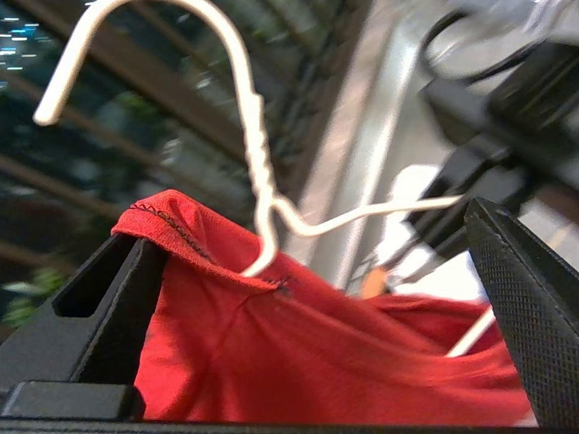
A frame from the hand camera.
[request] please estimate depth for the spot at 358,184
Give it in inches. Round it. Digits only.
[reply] 48
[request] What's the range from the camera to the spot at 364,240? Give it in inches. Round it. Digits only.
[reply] 49
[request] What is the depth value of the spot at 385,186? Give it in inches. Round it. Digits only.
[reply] 51
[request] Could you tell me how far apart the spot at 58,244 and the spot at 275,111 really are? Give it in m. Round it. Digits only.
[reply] 0.64
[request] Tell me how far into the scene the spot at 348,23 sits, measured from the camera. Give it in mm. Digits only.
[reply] 1262
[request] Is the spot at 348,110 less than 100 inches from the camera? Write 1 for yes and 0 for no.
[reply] 1
